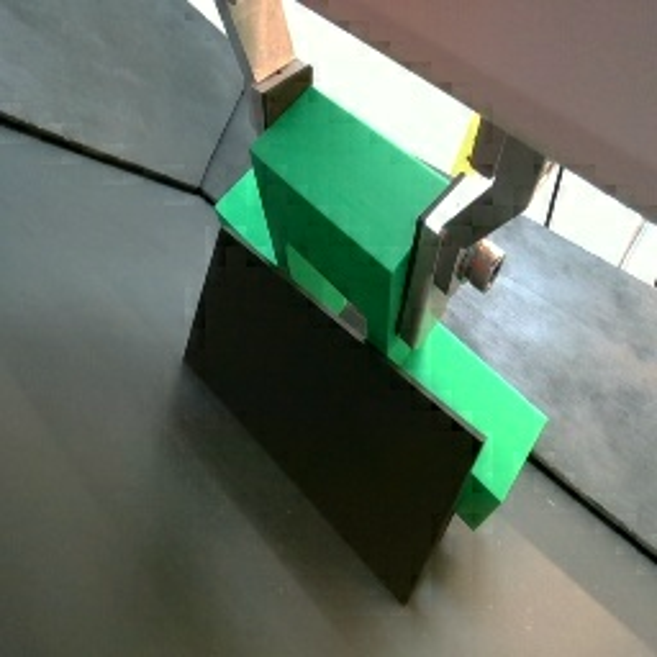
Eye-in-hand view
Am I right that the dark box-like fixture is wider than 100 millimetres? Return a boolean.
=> false
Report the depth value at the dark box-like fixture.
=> ~146 millimetres
